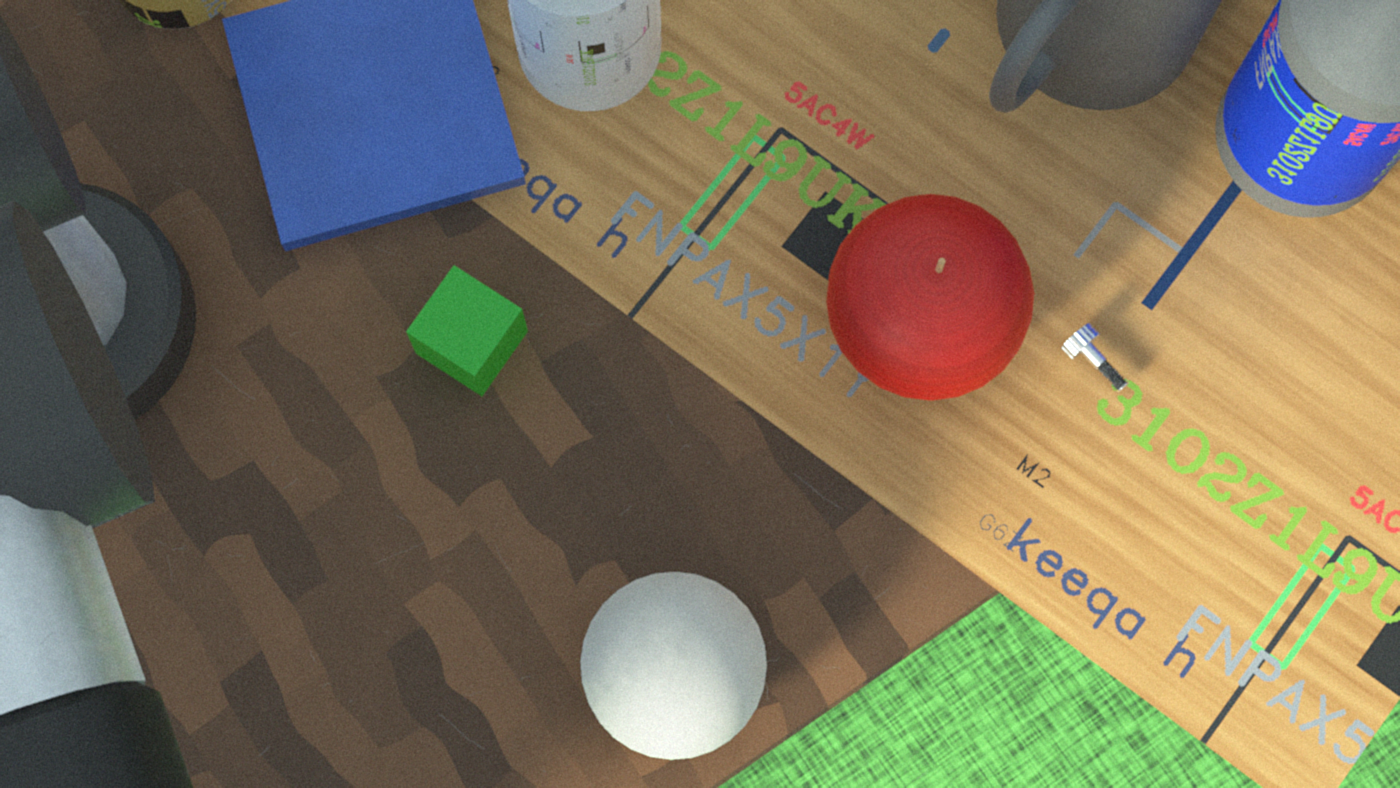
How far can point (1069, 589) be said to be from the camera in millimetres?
887

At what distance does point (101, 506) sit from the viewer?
498mm

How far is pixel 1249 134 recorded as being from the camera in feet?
2.91

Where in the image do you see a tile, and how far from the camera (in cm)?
(370,111), 92.3 cm

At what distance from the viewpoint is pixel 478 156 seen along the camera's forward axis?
36.17 inches

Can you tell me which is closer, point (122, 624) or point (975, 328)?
point (122, 624)

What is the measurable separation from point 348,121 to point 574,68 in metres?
0.10

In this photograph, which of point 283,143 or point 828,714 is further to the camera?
point 828,714

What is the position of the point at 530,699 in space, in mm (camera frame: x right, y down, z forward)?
(-63, 114, 877)

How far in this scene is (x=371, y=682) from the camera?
2.882ft

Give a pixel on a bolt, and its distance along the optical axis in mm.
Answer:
(1093, 355), 898 mm

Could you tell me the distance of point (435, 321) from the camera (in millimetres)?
880

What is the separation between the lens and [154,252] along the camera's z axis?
88.3 cm

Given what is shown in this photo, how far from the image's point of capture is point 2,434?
1.567ft

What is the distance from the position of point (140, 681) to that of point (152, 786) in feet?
0.09

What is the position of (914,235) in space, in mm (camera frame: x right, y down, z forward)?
(77, -57, 849)

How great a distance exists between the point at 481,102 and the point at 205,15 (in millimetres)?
116

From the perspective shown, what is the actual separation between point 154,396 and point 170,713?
12.0cm
